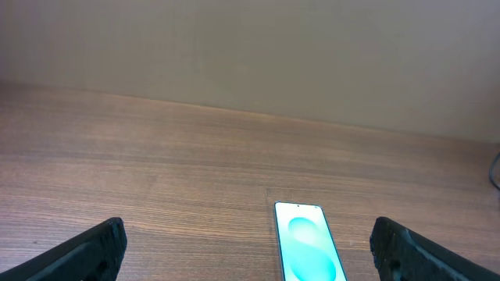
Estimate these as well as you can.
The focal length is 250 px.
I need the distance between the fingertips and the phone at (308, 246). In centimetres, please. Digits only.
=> 23.2
